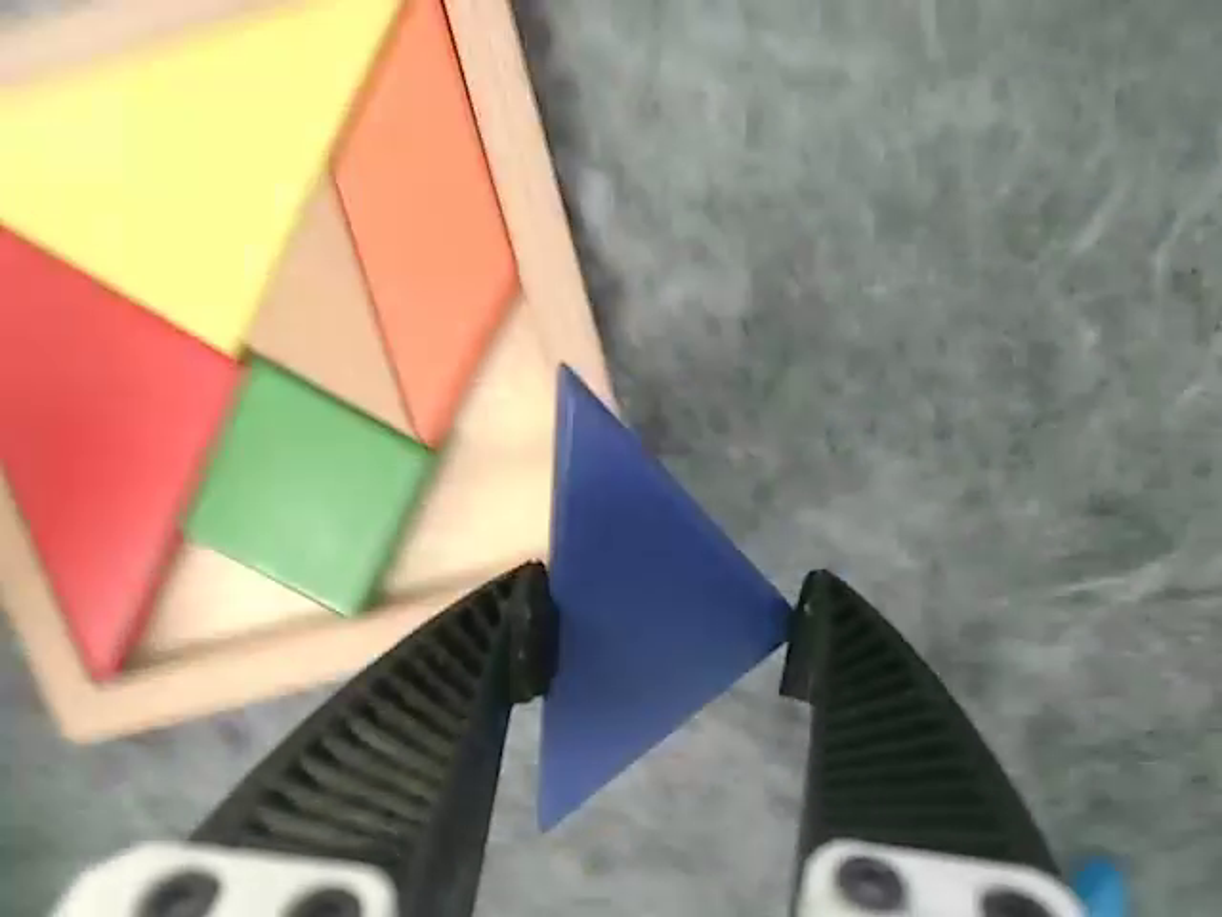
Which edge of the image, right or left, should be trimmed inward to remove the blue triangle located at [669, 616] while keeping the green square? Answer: right
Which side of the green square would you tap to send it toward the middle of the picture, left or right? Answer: left
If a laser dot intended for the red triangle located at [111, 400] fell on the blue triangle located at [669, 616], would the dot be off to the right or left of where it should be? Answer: right
